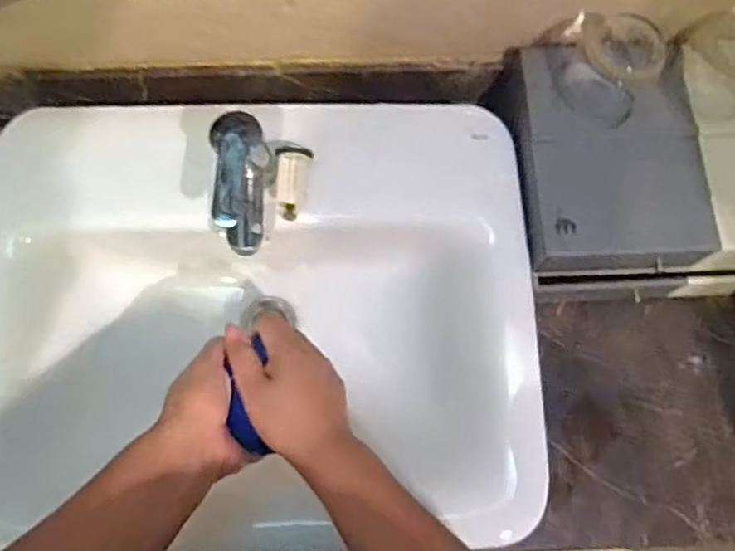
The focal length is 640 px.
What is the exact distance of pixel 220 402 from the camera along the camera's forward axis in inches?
18.78

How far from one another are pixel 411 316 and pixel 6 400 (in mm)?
399

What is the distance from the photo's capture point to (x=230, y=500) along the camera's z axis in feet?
2.241

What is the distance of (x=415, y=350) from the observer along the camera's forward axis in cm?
66.5

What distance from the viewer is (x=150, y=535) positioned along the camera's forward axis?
1.325ft

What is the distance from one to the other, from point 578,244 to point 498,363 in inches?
5.35

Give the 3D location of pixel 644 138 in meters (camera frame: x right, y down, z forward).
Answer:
(0.273, -0.135, 0.635)

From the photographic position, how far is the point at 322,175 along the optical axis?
674 millimetres

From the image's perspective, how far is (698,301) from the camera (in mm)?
709

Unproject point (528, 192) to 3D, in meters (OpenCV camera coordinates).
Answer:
(0.161, -0.083, 0.645)

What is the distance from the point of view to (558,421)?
2.258ft

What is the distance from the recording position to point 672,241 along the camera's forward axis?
0.602m

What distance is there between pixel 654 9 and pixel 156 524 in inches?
24.63

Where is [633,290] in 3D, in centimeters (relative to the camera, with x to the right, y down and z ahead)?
(28.6, 1.6, 69.3)

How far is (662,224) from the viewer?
610mm

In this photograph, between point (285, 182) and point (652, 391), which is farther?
point (652, 391)

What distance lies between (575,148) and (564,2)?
0.141 m

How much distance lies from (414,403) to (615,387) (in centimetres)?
22.6

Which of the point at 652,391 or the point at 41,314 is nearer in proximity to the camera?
the point at 41,314

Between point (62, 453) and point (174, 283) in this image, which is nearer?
point (62, 453)

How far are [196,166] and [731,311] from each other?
23.51 inches
